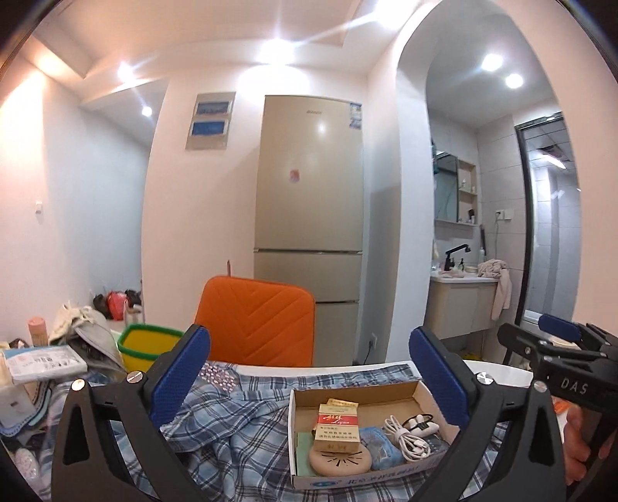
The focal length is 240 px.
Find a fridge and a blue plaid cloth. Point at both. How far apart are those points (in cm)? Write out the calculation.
Fridge: pixel (309, 170), depth ~ 108.5 cm
Blue plaid cloth: pixel (228, 438), depth ~ 24.8 cm
Offset across the image ~ 68.6 cm
Depth offset = 108.5 - 24.8 = 83.7 cm
Total distance = sqrt(offset across the image**2 + depth offset**2) = sqrt(68.6**2 + 83.7**2) = 108.2 cm
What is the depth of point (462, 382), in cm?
6.1
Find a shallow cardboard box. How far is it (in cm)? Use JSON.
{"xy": [406, 399], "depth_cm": 36.7}
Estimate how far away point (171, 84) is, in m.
1.350
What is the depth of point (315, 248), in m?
1.120
